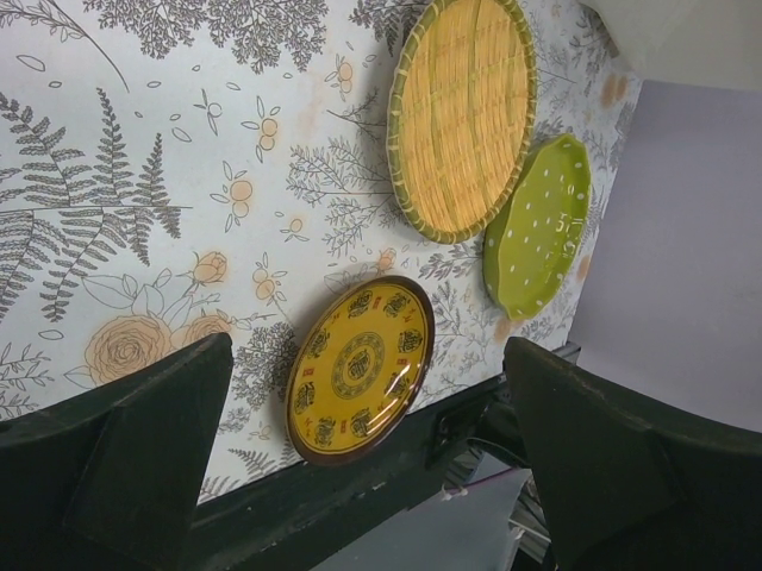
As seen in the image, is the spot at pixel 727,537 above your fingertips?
no

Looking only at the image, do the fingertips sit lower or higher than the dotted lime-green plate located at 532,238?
lower

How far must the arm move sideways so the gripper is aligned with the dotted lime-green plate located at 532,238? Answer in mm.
right: 171 millimeters

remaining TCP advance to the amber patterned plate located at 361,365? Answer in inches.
4.0 inches

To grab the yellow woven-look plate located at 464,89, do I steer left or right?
right

